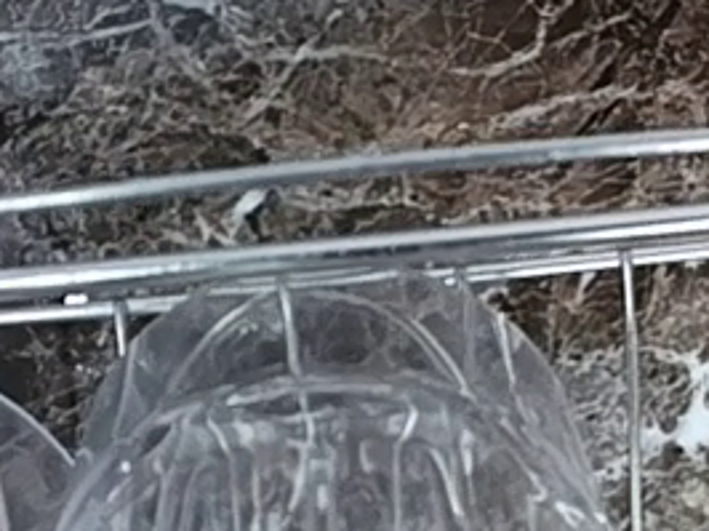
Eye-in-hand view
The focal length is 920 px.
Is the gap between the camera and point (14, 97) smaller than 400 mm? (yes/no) Yes.
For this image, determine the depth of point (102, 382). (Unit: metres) 0.183 m.
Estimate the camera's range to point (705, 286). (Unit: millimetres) 181 mm.
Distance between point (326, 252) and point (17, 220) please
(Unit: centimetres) 6.5 cm.
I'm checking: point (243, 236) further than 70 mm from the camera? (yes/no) Yes.
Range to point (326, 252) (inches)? 7.0 in.
